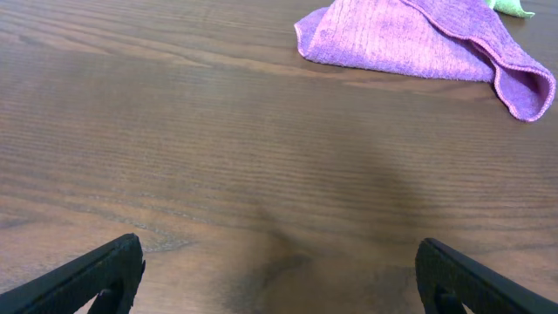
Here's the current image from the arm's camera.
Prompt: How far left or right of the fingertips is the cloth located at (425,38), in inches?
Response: 6in right to line up with the cloth located at (425,38).

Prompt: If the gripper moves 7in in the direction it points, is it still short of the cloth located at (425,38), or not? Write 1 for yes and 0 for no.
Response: 1

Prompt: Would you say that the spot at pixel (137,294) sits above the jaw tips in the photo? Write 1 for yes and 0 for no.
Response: 0.

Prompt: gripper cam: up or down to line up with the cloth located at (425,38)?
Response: Up, as the camera sees it.

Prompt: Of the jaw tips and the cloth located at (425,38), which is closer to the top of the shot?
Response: The cloth located at (425,38) is nearer the top of the shot than the jaw tips.

